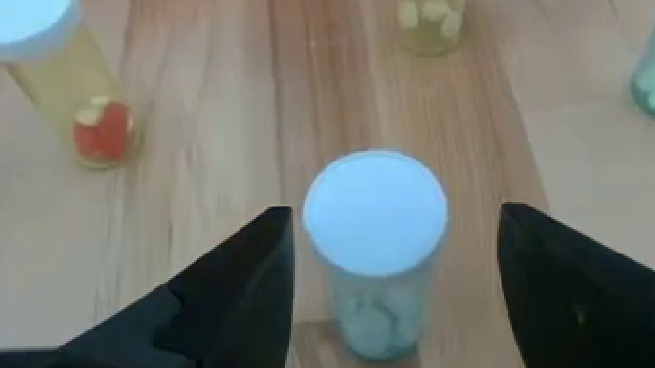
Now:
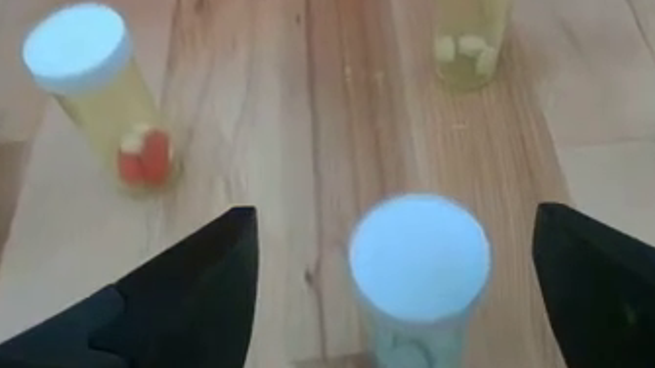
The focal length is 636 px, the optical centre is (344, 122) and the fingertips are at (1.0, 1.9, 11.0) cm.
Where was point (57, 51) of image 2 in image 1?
[2, 17]
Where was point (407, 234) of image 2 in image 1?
[365, 189]
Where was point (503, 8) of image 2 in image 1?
out of view
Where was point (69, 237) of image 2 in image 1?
[26, 214]
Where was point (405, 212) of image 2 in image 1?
[362, 167]
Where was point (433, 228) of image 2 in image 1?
[390, 182]
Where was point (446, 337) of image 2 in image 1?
[407, 297]
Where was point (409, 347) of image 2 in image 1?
[372, 310]
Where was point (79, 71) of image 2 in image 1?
[26, 37]
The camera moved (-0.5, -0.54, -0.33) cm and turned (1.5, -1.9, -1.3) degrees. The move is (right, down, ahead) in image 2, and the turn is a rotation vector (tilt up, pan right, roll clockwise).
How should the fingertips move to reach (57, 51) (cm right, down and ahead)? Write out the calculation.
Same point in image 1: (2, 17)
Lens distortion: small
With the camera's turn undone = (2, 17) rotated by (-1.5, 1.9, 1.3) degrees = (32, 28)
Disparity in x = 32 - 57 = -25 px
Pixels from centre = 32 - 344 = -312 px
Depth = (focal length * move right - pixels from centre * move ahead) / disparity = (636 * (-0.5) - (-312) * (-0.33)) / (-25) = (-318 - 102.96) / (-25) = -420.96 / (-25) = 16.8 cm
Right of the camera = (x - centre x) * depth / focal length = (57 - 344) * 16.8 / 636 = -7.6 cm
Down from the camera = (y - centre y) * depth / focal length = (51 - 122) * 16.8 / 636 = -1.9 cm
From the fingertips = (right, down, depth) - fingertips = (-7.6, -1.9, 16.8) - (1.0, 1.9, 11.0) = (-8.6, -3.8, 5.8) cm
Between the fingers? no
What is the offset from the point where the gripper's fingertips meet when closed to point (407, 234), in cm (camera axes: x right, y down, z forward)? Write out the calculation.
Same point in image 1: (365, 189)
Lens distortion: small
With the camera's turn undone = (365, 189) rotated by (-1.5, 1.9, 1.3) degrees = (385, 207)
Disparity in y = 207 - 234 = -27 px
Pixels from centre = 207 - 122 = 85 px
Depth = (focal length * move down - pixels from centre * move ahead) / disparity = (636 * (-0.54) - 85 * (-0.33)) / (-27) = (-343.44 - (-28.05)) / (-27) = -315.39 / (-27) = 11.7 cm
Right of the camera = (x - centre x) * depth / focal length = (407 - 344) * 11.7 / 636 = 1.2 cm
Down from the camera = (y - centre y) * depth / focal length = (234 - 122) * 11.7 / 636 = 2.1 cm
From the fingertips = (right, down, depth) - fingertips = (1.2, 2.1, 11.7) - (1.0, 1.9, 11.0) = (0.2, 0.2, 0.7) cm
Between the fingers? maybe
